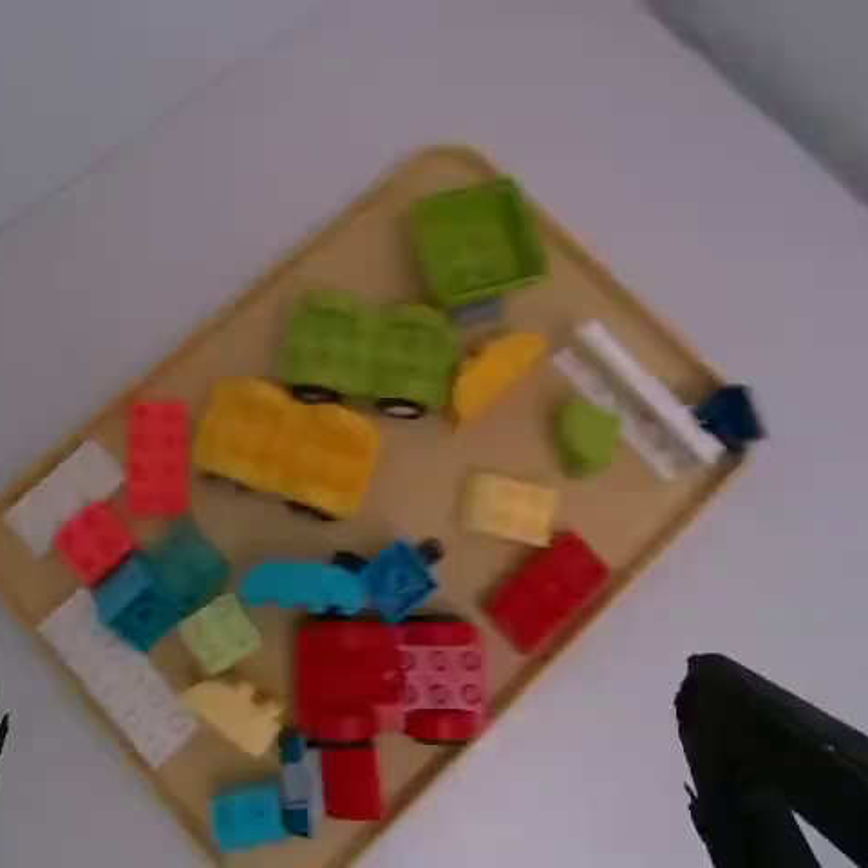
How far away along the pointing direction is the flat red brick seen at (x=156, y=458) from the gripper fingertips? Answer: 27.7 cm
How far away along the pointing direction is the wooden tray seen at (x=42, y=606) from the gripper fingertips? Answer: 23.0 cm
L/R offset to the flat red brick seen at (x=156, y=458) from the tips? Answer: 10.1 cm left
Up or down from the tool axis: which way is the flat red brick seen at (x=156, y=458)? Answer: down
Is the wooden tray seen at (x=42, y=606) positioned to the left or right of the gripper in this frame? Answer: left
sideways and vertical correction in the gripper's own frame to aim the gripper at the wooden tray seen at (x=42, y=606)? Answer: 15.9 cm left, 17.4 cm down
